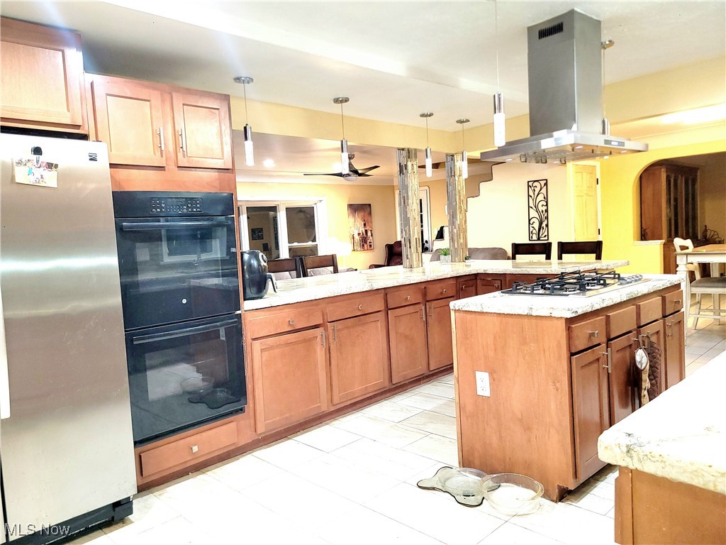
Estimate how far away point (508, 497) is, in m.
2.506
